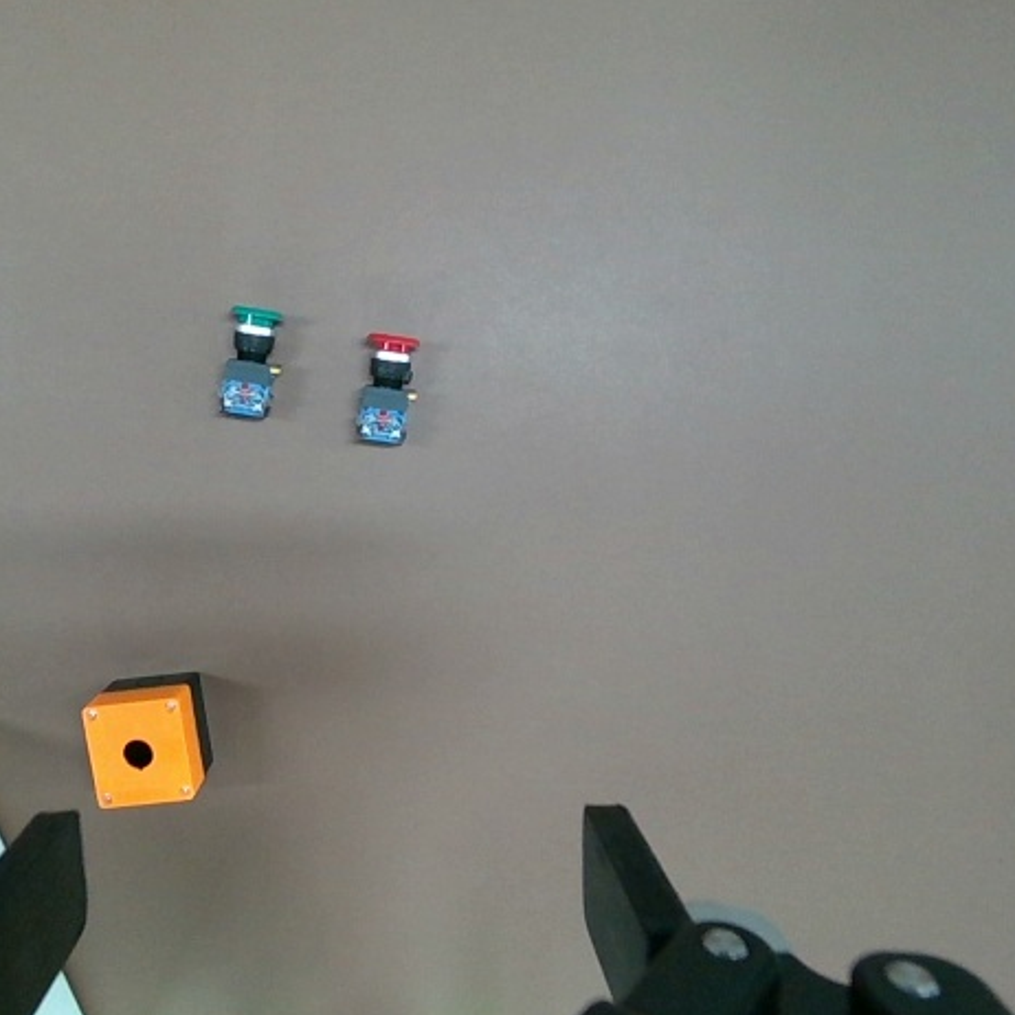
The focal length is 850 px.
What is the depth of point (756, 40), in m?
0.598
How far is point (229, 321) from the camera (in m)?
0.635
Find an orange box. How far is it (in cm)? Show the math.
Position in the image: (148, 728)
Opposite edges: (89, 751), (206, 732)
Size in pixels = sqrt((206 - 89)**2 + (751 - 732)**2) = 119 px
Actual size ~ 8.4 cm
Distance from the camera = focal length * actual size / size in pixels = 850 * 8.4 / 119 = 60.0 cm
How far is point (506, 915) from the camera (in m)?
0.694
